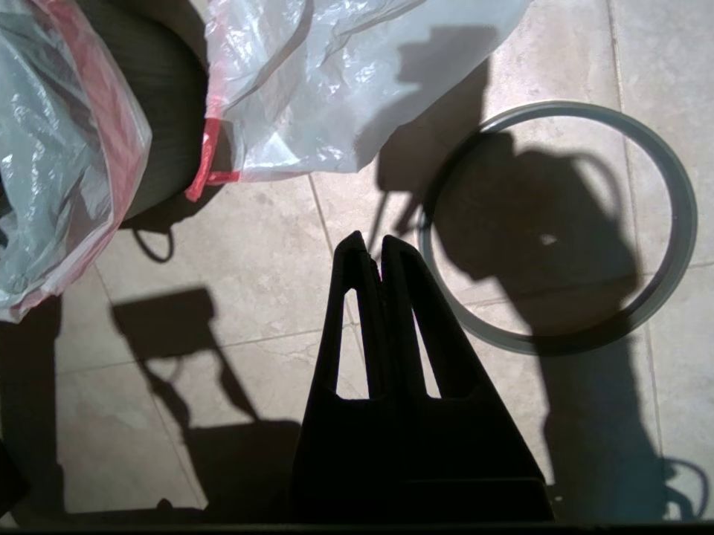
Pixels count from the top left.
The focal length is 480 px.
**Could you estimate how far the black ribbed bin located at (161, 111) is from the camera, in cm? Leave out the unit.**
41.0

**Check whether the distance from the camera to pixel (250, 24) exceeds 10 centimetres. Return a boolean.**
True

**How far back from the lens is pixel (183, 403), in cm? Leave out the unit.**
64.0

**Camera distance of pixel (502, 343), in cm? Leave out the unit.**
52.9

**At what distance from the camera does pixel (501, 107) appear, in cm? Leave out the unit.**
45.5

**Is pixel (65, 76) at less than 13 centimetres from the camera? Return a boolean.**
False

